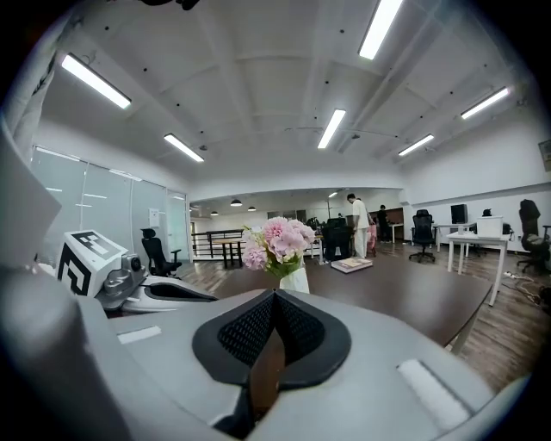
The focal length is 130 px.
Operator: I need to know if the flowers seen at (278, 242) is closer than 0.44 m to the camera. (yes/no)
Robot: yes
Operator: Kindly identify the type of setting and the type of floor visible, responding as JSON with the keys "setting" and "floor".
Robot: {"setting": "office", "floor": "wood-look planks"}
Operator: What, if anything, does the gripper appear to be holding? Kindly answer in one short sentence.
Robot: The gripper does not appear to be holding anything.
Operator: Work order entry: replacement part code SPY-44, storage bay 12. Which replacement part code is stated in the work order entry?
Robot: SPY-44
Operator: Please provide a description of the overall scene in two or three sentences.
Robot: The photograph shows a spacious office with white walls, a wood-look floor and long bright ceiling lights, seen through a wide-angle lens. Pink flowers in a white vase and what appears to be a book or stack of papers rest on a dark table beyond the gripper. Office chairs, white desks and a few people are visible in the background.
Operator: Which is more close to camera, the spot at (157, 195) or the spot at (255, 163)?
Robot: spot at (157, 195)
